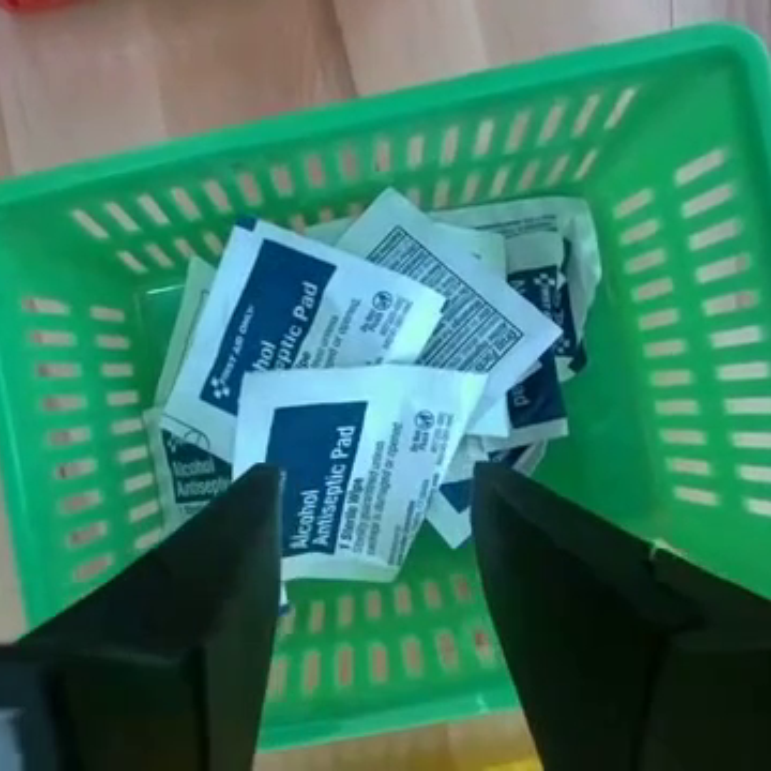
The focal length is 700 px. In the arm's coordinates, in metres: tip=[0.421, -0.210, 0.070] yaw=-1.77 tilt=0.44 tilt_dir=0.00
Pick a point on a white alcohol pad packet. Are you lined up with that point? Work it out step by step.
White alcohol pad packet: at (356, 429)
Where the gripper would land: (392, 488)
Offset right in the picture: about -0.007 m
Offset up in the picture: about 0.011 m
Picture right, in the arm's axes = (cos(yaw), sin(yaw)) = (cos(-1.77), sin(-1.77)) = (-0.198, -0.980)
Picture up, in the arm's axes = (-sin(yaw), cos(yaw)) = (0.980, -0.198)
Move = offset right * picture right + offset up * picture up = -0.007 * (-0.198, -0.980) + 0.011 * (0.980, -0.198) = (0.012, 0.005) m
Goal = tip + move = (0.421, -0.210) + (0.012, 0.005) = (0.433, -0.205) m
Length of the move = sqrt(0.012^2 + 0.005^2) = 0.013 m
Lined up (within 0.02 m)? 0.013 < 0.02, so yes
